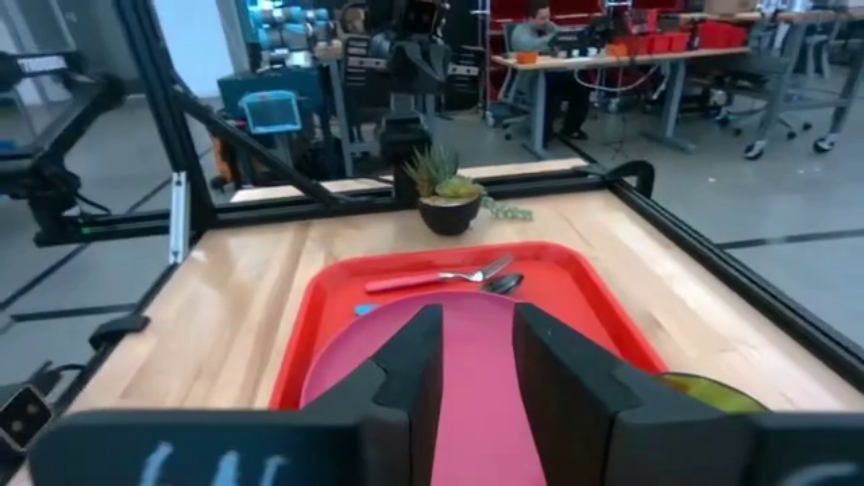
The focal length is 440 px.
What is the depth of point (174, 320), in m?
0.523
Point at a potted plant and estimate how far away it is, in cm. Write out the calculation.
Pixel: (451, 195)
Edge pixels: (436, 232), (474, 183)
Span in pixels = sqrt((474 - 436)^2 + (232 - 183)^2) = 62 px
Actual span ≈ 9.2 cm
Depth = focal length * actual span / span in pixels = 440 * 9.2 / 62 = 65.3 cm
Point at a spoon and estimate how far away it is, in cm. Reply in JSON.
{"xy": [502, 284], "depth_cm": 51.0}
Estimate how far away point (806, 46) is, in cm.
336.8
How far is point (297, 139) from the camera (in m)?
2.942
